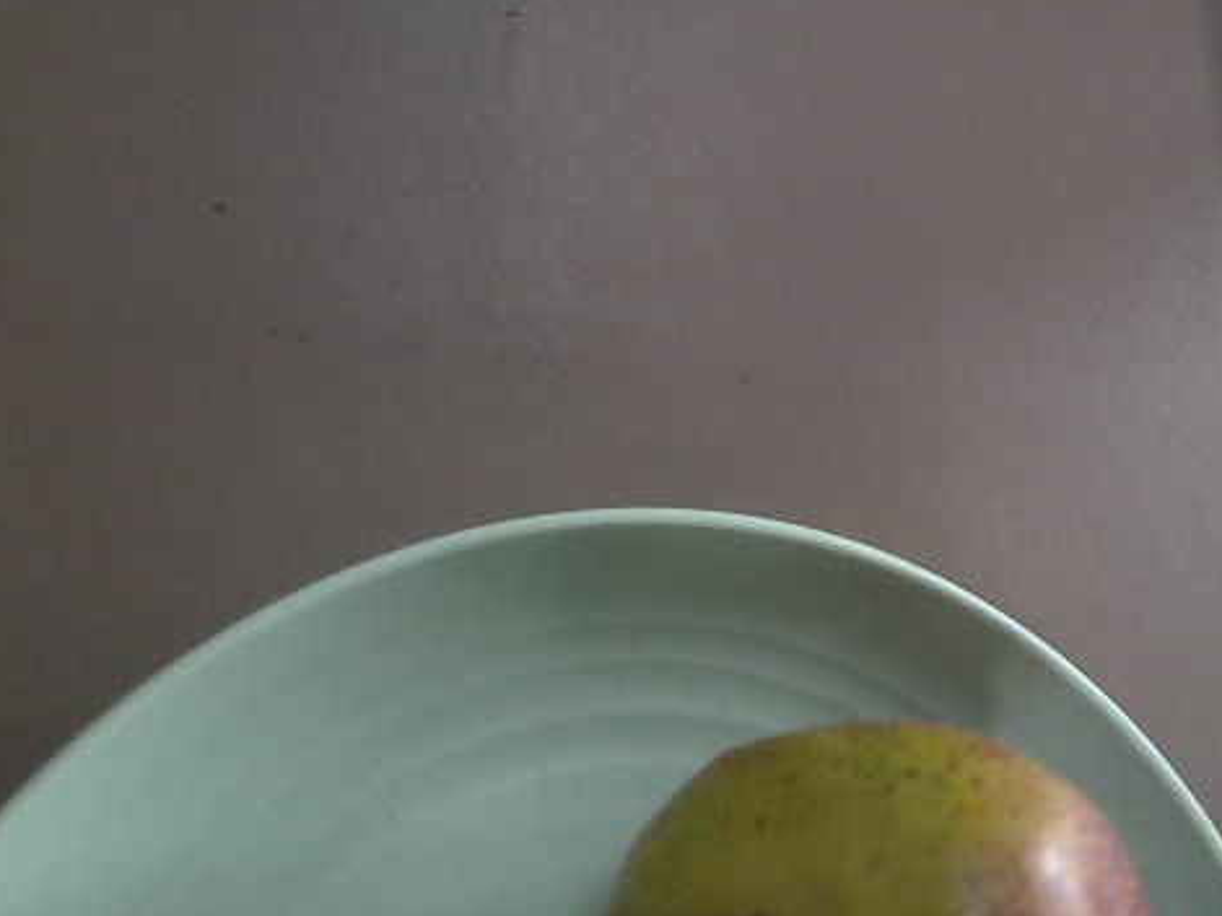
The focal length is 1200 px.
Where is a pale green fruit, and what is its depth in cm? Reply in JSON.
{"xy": [893, 873], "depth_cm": 14.9}
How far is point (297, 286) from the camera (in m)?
0.215
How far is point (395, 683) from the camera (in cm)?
18.8
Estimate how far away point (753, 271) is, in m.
0.242
